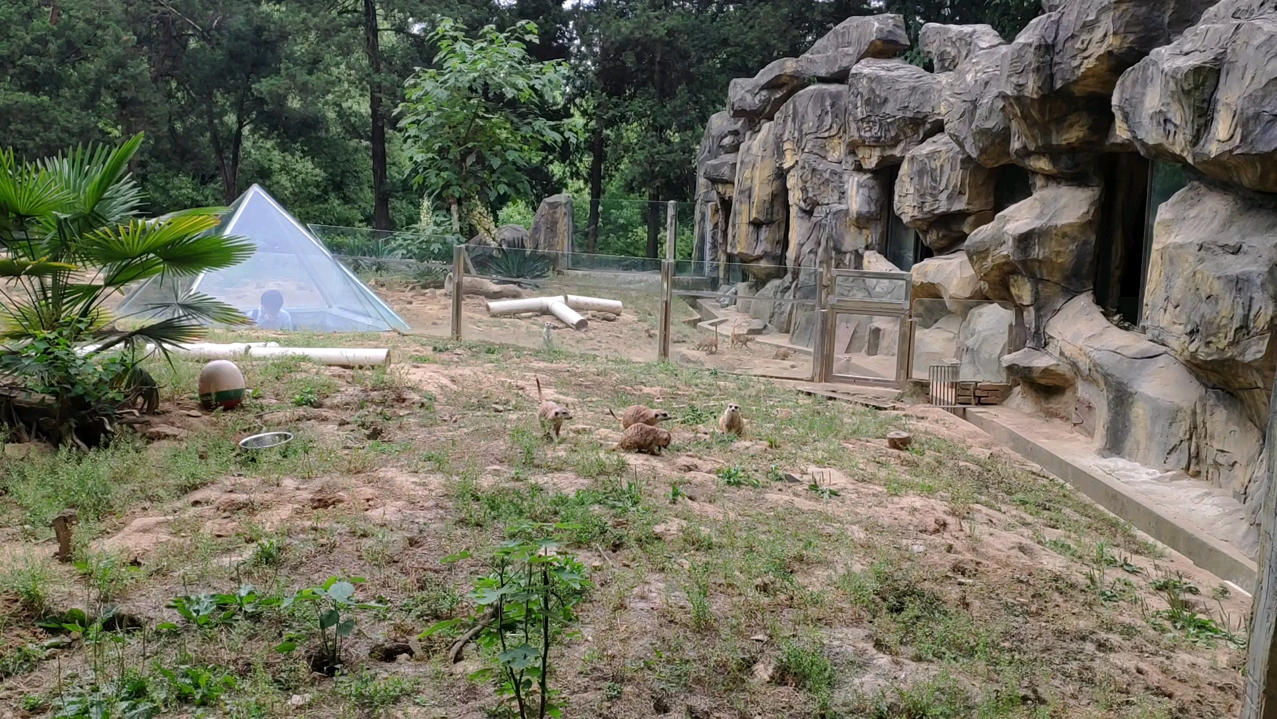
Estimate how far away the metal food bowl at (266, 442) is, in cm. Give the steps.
Endpoints: (238, 444), (293, 436)
Real size ≈ 35.1 cm
Apparent size = √((293 − 238)² + (444 − 436)²) = 56 px
Focal length ≈ 1010 px
Distance = focal length × real size ÷ apparent size = 1010 × 35.1 ÷ 56 = 633.1 cm
